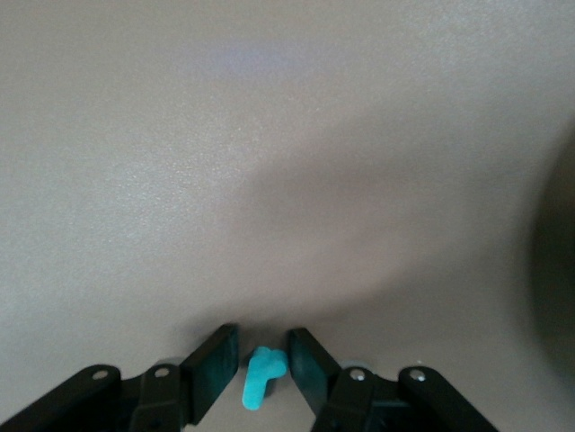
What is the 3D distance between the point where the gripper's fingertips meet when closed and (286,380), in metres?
0.019

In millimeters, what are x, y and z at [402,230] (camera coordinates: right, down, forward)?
(46, 6, 143)

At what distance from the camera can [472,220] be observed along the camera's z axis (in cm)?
14.0

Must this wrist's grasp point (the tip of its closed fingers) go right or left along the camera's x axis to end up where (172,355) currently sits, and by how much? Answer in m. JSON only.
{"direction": "left", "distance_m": 0.042}

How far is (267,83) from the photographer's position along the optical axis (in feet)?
0.461

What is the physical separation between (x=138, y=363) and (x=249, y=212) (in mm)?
87

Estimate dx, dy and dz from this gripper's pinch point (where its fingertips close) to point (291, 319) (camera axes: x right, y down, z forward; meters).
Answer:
(0.012, -0.016, -0.014)

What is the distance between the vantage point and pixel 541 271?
140 millimetres

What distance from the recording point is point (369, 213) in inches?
5.63

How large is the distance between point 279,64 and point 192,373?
119mm

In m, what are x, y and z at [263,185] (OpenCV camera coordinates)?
(-0.011, -0.013, 0.145)

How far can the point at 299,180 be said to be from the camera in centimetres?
14.4

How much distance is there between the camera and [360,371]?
0.114 metres

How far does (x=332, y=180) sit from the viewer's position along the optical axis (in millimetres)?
143

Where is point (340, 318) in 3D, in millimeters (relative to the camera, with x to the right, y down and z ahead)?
(22, 43, 149)

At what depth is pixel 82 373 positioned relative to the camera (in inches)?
4.09

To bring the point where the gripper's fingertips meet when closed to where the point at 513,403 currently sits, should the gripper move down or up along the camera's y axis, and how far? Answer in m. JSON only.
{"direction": "down", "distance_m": 0.020}

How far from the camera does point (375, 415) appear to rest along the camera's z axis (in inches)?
3.91

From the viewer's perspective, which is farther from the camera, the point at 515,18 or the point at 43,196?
the point at 43,196

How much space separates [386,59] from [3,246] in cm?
18.5

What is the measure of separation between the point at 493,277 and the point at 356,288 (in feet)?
0.185

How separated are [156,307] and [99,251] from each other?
1.40 inches
